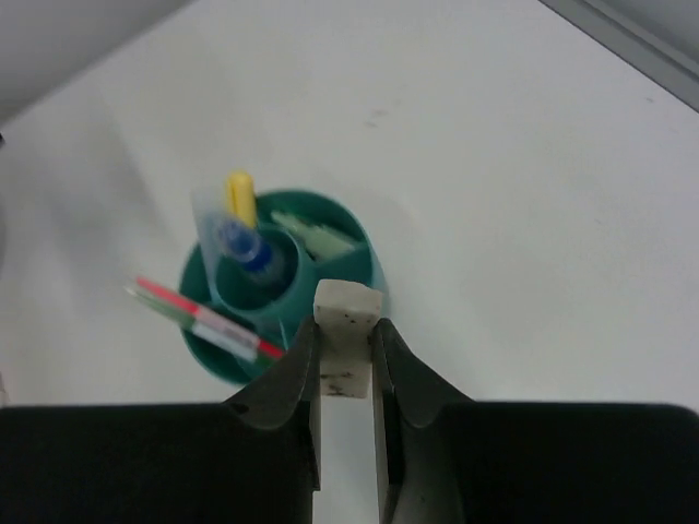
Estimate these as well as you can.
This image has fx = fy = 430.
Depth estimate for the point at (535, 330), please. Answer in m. 0.340
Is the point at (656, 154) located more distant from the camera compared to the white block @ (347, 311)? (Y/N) Y
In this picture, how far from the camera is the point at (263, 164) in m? 0.462
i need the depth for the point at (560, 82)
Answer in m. 0.421
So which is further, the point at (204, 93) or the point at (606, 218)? point at (204, 93)
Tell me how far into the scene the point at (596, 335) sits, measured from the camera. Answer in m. 0.329
